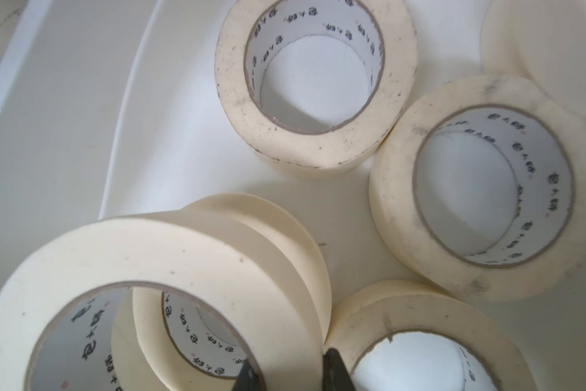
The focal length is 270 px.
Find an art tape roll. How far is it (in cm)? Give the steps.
Location: (354, 10)
Edges: (215, 77), (414, 77)
Size in pixels = 414 - 215 = 199 px
Real size ≈ 11.3 cm
Depth = focal length × real size / size in pixels = 270 × 11.3 / 199 = 15.3 cm
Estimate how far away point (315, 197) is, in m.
0.184
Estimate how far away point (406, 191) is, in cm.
14.3
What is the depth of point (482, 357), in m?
0.135
